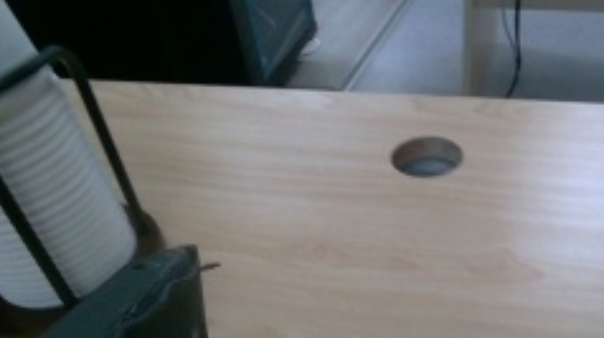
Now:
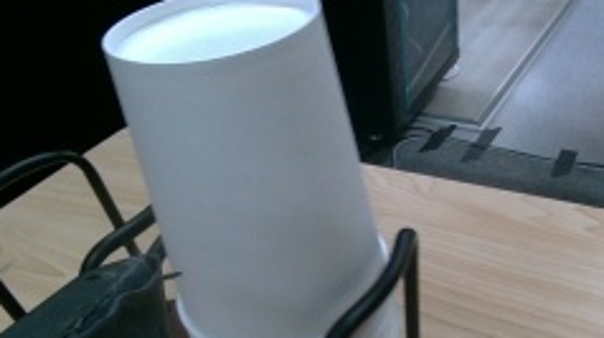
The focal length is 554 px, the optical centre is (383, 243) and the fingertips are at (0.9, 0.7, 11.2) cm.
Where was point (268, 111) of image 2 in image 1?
out of view
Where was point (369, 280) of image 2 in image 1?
[7, 65]
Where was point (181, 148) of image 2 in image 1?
out of view
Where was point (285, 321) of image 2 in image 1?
out of view
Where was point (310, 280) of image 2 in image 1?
out of view
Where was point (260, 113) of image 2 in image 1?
out of view
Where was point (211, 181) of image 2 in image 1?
out of view
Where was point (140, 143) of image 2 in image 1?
out of view
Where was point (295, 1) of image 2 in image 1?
out of view
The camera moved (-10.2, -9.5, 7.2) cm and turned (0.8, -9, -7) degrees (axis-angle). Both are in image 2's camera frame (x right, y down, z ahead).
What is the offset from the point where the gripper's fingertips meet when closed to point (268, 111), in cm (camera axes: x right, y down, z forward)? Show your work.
Match in image 1: out of view, so can't triangulate
Depth by eye ≈ 13.1 cm
Right of the camera = (x - centre x) * depth / focal length = (268 - 383) * 13.1 / 554 = -2.7 cm
Down from the camera = (y - centre y) * depth / focal length = (111 - 243) * 13.1 / 554 = -3.1 cm
From the fingertips = (right, down, depth) - fingertips = (-2.7, -3.1, 13.1) - (0.9, 0.7, 11.2) = (-3.6, -3.8, 1.9) cm
Between the fingers? no
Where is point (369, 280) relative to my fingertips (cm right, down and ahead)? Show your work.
Match in image 1: (7, 65)
Lens distortion: small
Without the rotation = (7, 65) rotated by (-0.8, 9, 7) degrees = (145, 52)
Shift in y = 52 - 280 = -228 px
Pixels from centre = 52 - 243 = -191 px
Depth = (focal length * move down - pixels from centre * move ahead) / shift = (554 * (-9.5) - (-191) * 7.2) / (-228) = (-5263 - (-1375.2)) / (-228) = -3887.8 / (-228) = 17.1 cm
Right of the camera = (x - centre x) * depth / focal length = (369 - 383) * 17.1 / 554 = -0.4 cm
Down from the camera = (y - centre y) * depth / focal length = (280 - 243) * 17.1 / 554 = 1.1 cm
From the fingertips = (right, down, depth) - fingertips = (-0.4, 1.1, 17.1) - (0.9, 0.7, 11.2) = (-1.3, 0.4, 5.9) cm
Between the fingers? no
